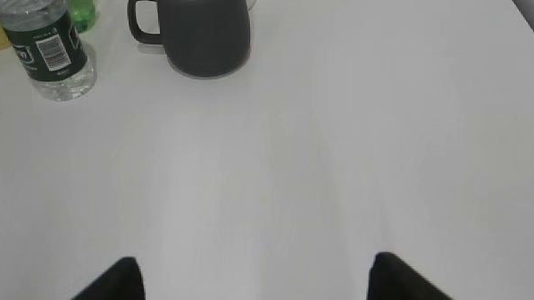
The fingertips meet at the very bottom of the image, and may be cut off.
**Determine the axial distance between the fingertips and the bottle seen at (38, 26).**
Along where the gripper points, the separation between its tips and the bottle seen at (38, 26) is 289 mm.

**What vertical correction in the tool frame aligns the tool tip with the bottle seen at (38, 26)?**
According to the wrist camera, the bottle seen at (38, 26) sits relative to the claw's center line at 52 mm up.

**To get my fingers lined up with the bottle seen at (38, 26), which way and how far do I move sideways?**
For the fingers to line up with the bottle seen at (38, 26), the hand should shift 172 mm left.

